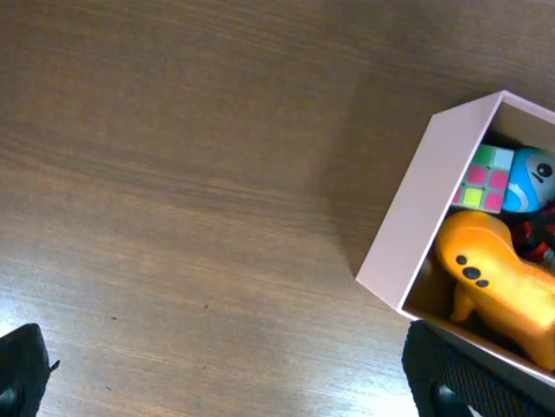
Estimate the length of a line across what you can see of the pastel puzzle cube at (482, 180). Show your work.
Actual size ≈ 5.6 cm
Edge pixels: (476, 208), (491, 147)
Apparent size = sqrt((491 - 476)^2 + (208 - 147)^2) = 63 px
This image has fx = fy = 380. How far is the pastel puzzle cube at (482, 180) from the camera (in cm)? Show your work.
Depth = focal length * actual size / apparent size = 380 * 5.6 / 63 = 33.8 cm
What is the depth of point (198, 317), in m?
0.399
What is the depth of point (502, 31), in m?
0.376
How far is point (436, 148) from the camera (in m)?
0.339
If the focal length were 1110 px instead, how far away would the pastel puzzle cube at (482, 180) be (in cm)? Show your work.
Depth = focal length * actual size / apparent size = 1110 * 5.6 / 63 = 98.7 cm
